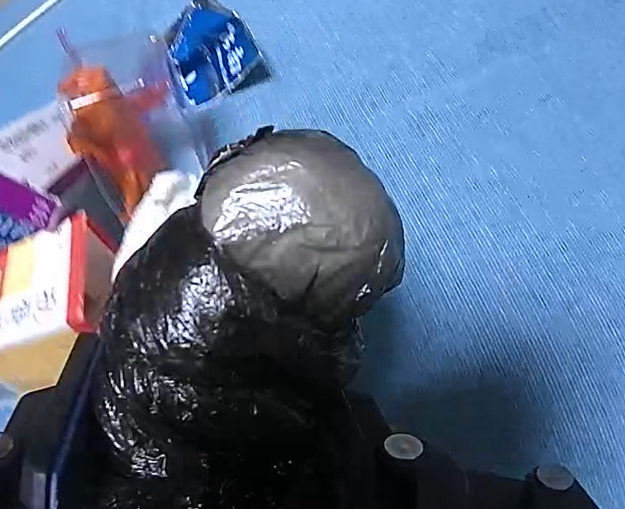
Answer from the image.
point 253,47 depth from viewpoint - 25.6 cm
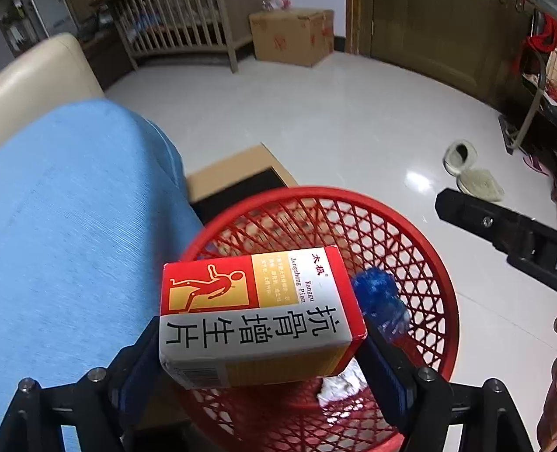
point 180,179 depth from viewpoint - 35.3 cm
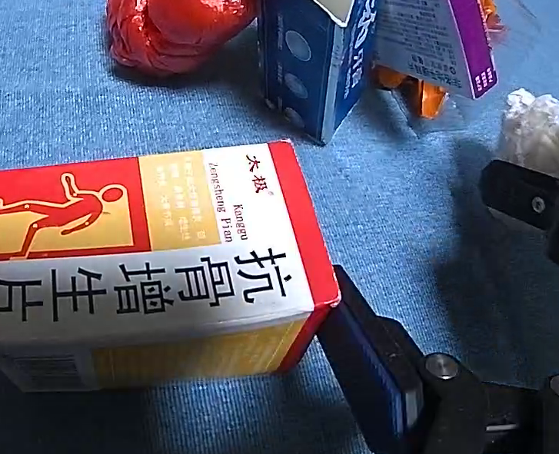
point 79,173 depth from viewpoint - 10.7 cm
